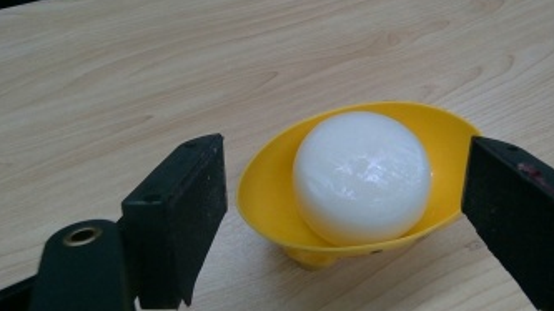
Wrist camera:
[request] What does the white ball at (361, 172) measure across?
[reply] 6 centimeters
